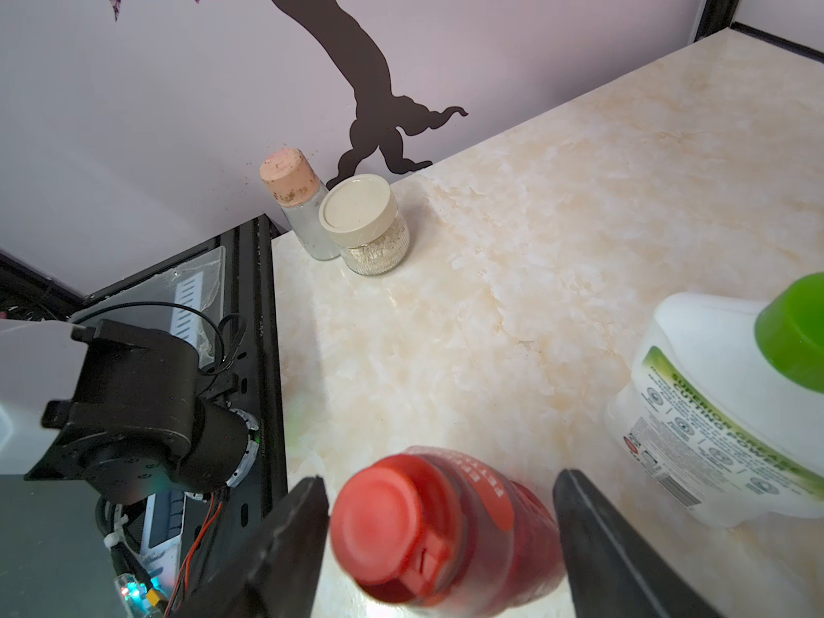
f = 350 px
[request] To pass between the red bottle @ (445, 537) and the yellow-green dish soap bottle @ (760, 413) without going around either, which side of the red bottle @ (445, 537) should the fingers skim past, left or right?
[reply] right
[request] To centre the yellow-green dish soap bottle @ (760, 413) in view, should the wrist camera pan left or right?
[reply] right
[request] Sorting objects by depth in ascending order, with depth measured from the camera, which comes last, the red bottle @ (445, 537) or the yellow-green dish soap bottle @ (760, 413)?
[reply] the yellow-green dish soap bottle
